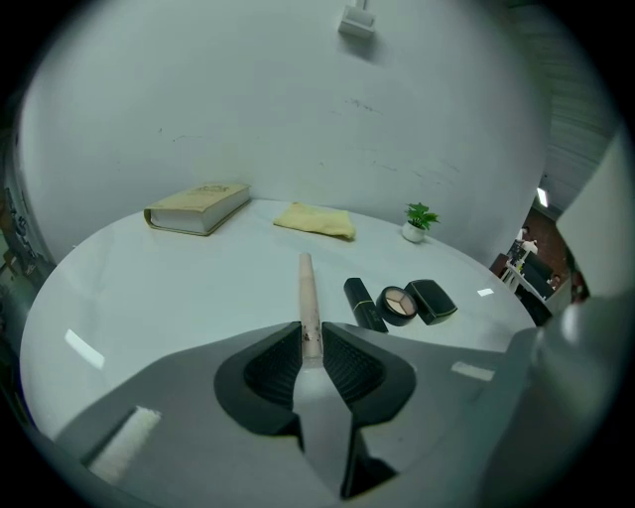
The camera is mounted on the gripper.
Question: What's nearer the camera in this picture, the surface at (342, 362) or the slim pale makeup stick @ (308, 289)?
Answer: the surface at (342, 362)

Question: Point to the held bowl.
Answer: can't see any held bowl

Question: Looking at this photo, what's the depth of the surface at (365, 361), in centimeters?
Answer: 6.3 centimetres

